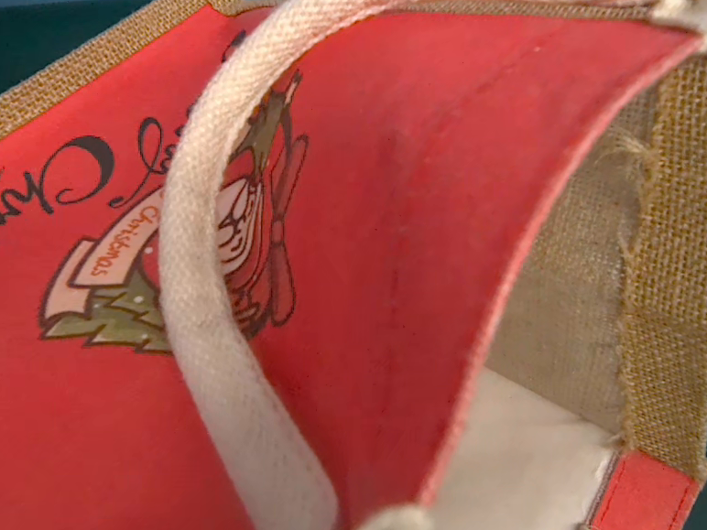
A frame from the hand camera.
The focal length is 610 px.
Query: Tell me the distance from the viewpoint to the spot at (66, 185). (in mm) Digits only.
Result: 214
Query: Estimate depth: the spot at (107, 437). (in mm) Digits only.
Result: 161
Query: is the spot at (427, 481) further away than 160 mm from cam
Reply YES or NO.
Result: NO
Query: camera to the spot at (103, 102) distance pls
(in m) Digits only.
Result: 0.234
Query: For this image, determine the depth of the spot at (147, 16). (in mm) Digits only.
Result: 243
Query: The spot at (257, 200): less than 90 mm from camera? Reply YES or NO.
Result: NO
